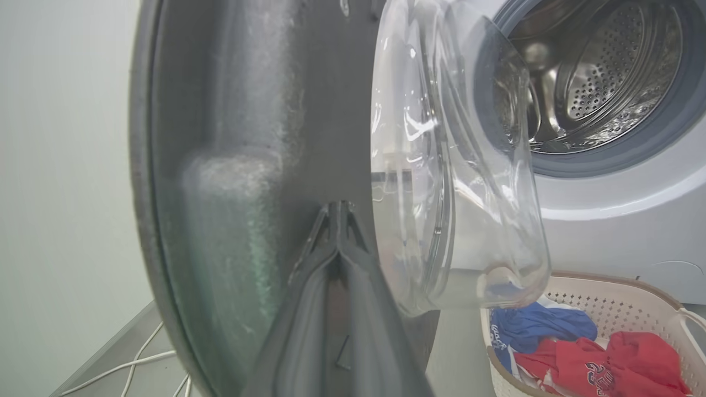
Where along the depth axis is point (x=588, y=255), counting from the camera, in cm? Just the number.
51.7
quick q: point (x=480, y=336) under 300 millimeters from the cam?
No
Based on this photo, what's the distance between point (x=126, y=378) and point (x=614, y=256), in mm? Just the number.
1152
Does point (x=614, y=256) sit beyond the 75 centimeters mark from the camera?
No
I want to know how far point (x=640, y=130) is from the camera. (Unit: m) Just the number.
0.422
